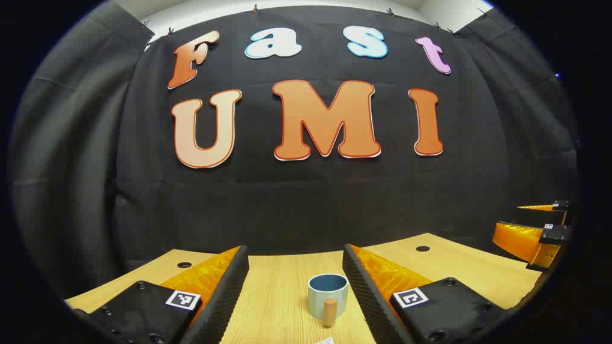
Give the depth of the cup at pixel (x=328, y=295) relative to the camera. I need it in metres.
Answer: 0.281 metres
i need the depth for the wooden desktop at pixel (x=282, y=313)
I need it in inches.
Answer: 12.4 inches
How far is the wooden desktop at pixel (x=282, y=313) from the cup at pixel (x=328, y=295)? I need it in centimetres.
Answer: 14.1 centimetres
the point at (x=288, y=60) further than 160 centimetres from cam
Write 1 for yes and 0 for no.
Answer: 0
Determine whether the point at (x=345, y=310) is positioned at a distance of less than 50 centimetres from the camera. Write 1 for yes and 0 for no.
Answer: 1
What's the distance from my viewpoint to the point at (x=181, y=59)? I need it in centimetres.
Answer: 65.9 centimetres
